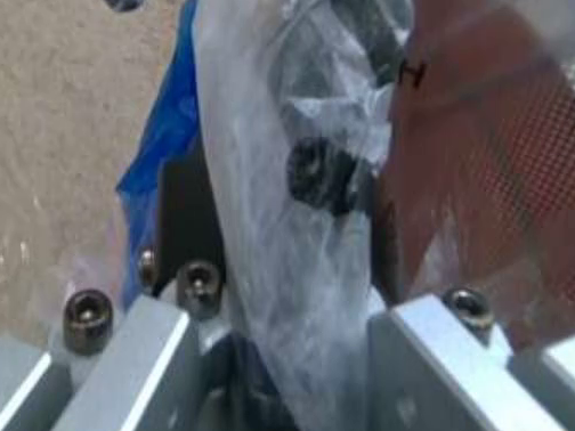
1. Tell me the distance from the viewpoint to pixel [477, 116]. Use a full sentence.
In camera coordinates, pixel [477, 116] has a depth of 23.6 cm.
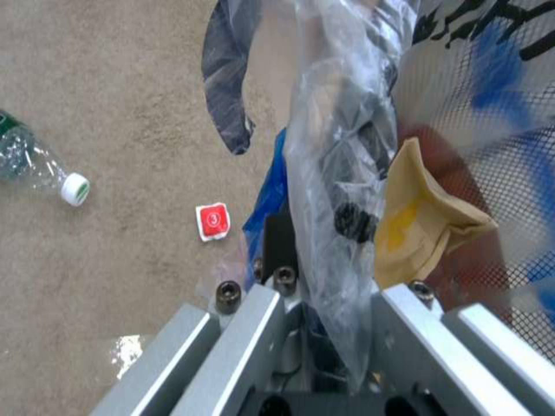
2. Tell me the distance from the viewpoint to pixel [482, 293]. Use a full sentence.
In camera coordinates, pixel [482, 293] has a depth of 19.4 cm.
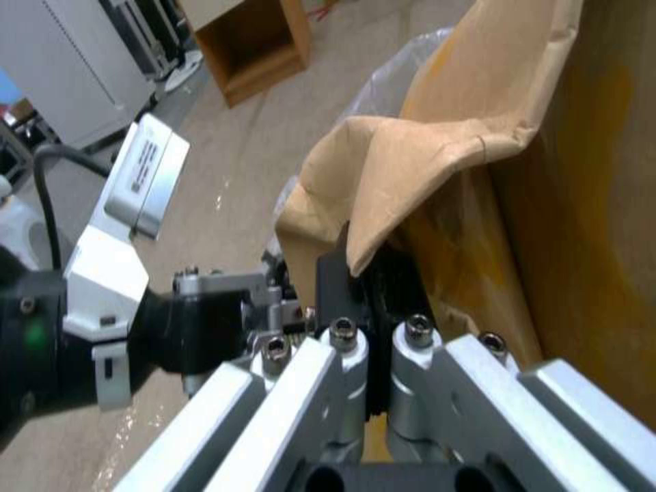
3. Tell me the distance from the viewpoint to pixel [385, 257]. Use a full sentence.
In camera coordinates, pixel [385, 257] has a depth of 12.2 cm.
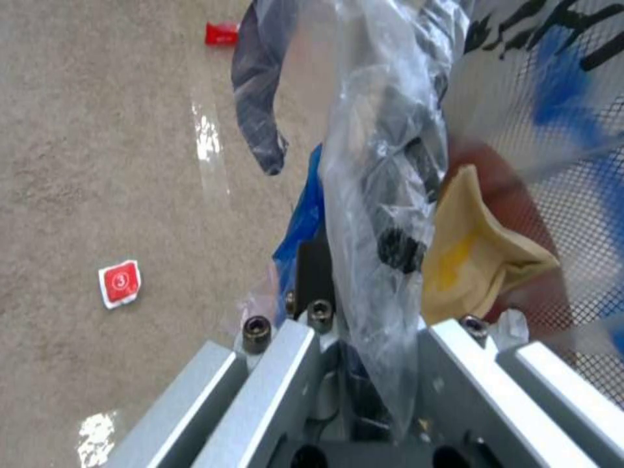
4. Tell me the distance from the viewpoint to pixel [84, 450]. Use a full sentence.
In camera coordinates, pixel [84, 450] has a depth of 35.4 cm.
